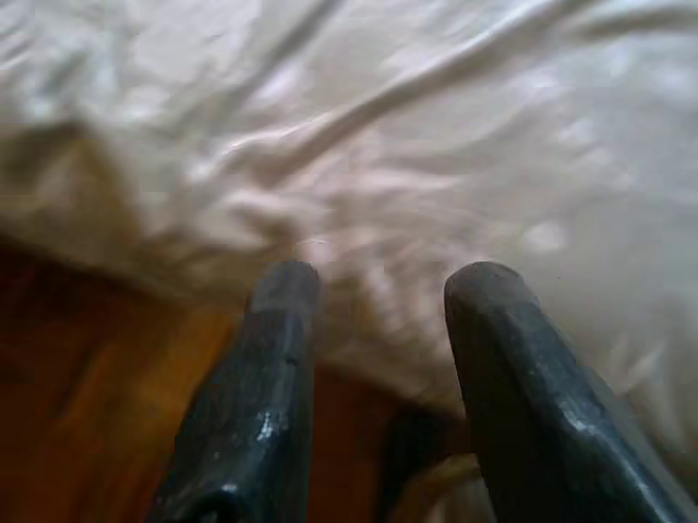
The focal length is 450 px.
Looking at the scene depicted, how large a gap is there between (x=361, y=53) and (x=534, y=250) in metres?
0.16

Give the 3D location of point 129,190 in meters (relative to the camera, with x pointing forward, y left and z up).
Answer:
(0.269, 0.136, 0.044)

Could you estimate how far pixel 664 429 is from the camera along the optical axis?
26.7 centimetres

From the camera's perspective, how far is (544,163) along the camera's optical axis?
26.7 cm

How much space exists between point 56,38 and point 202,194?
13.5 centimetres

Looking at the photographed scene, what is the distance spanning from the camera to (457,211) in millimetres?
263

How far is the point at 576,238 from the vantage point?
0.847 ft

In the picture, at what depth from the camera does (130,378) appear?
88.5 centimetres

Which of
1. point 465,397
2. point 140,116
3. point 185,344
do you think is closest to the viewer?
point 465,397

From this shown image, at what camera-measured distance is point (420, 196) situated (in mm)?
263

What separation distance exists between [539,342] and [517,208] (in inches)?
8.41

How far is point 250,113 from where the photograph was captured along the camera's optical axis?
0.875ft

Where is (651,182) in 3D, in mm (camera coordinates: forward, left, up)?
(267, -186, 49)

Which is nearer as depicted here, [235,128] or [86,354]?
[235,128]

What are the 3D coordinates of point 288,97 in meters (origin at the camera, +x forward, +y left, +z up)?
(0.270, 0.039, 0.102)

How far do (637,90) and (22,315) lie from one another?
1098 millimetres

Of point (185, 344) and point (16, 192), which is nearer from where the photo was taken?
point (16, 192)

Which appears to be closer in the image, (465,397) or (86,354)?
(465,397)

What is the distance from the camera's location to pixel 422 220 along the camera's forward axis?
262mm

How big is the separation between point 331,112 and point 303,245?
0.08 m

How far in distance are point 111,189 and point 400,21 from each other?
214 mm

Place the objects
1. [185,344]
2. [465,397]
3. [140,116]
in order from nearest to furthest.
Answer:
[465,397] → [140,116] → [185,344]

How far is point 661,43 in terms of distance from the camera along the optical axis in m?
0.29
